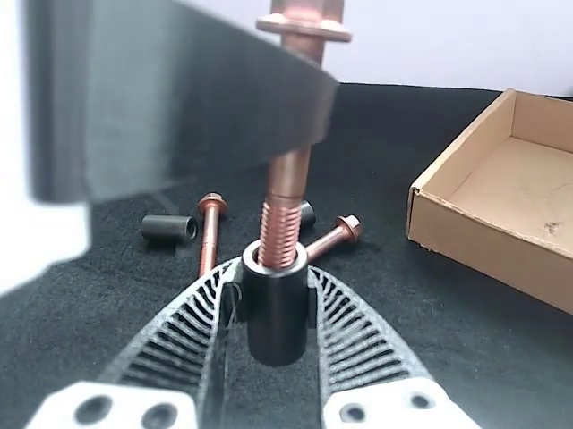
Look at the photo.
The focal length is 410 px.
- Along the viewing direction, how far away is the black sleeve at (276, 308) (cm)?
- 11.0 centimeters
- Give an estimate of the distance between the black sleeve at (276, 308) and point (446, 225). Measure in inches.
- 5.9 inches
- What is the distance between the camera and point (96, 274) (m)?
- 0.270 meters
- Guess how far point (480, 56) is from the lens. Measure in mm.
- 380 millimeters
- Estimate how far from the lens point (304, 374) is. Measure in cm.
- 19.9 centimeters
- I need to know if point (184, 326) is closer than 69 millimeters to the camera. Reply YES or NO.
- NO
